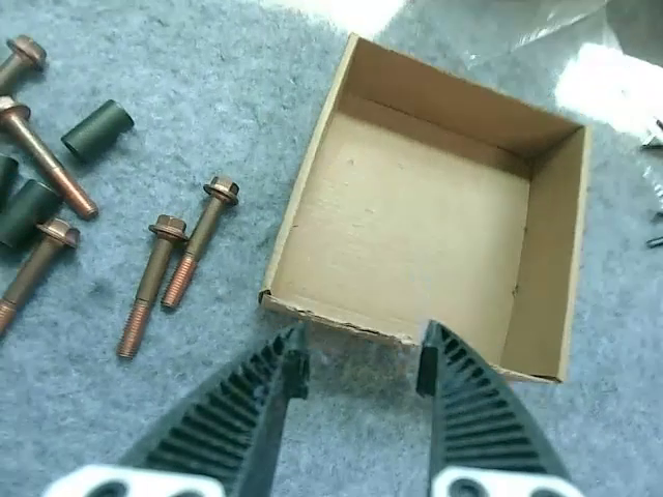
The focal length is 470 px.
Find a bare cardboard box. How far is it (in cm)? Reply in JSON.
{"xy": [435, 228], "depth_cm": 28.4}
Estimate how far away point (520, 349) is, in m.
0.26
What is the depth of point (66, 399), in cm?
22.5
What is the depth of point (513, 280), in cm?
28.6
